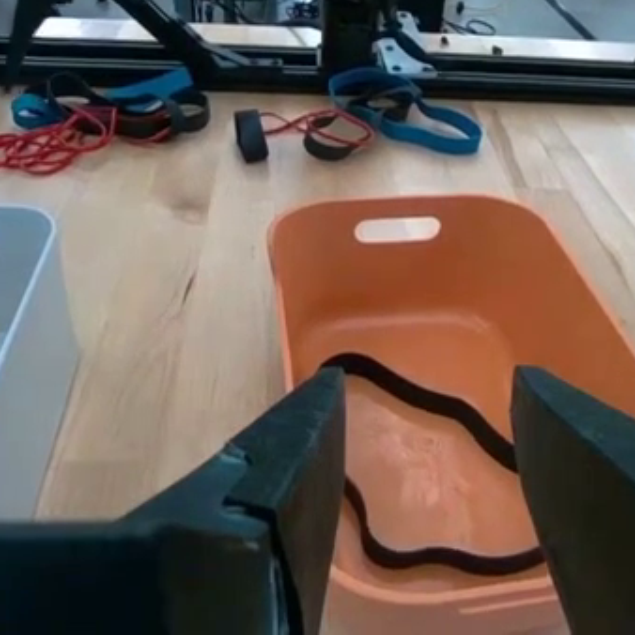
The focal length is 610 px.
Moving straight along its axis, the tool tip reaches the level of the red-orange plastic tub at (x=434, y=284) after 23.9 cm.
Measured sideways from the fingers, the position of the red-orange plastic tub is 3.0 cm right.
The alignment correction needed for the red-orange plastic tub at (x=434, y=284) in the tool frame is 3.0 cm right and 6.4 cm down.
